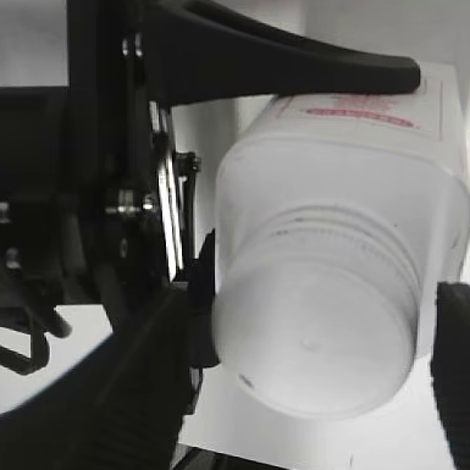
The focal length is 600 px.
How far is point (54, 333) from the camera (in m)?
0.190
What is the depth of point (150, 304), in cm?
10.7
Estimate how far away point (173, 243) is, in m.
0.201
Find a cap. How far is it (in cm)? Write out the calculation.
Location: (321, 342)
Edges: (215, 308), (414, 329)
Apparent size = √((414 - 215)² + (329 - 308)²) = 200 px
Actual size ≈ 4.0 cm
Depth = focal length × actual size / apparent size = 600 × 4.0 / 200 = 12.0 cm
